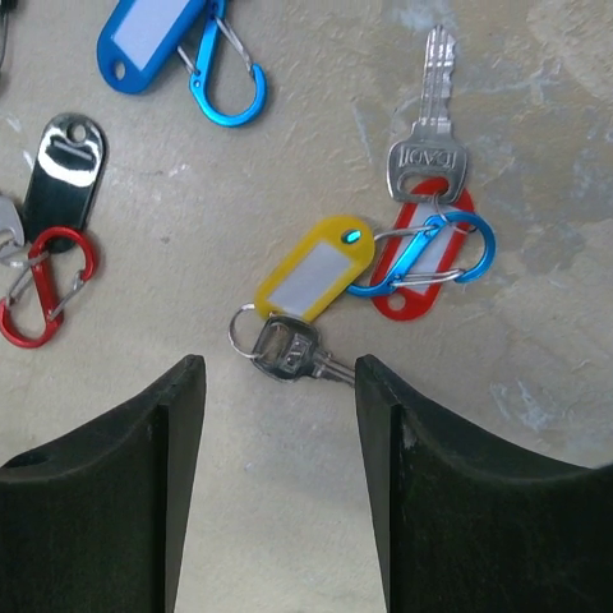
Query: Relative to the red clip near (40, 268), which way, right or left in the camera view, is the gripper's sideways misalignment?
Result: Right
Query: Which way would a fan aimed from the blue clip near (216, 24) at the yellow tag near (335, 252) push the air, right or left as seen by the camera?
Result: Right
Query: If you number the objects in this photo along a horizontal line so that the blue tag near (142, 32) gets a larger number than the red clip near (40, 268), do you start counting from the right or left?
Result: Left
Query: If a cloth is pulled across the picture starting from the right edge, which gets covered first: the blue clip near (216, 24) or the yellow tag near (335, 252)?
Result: The yellow tag
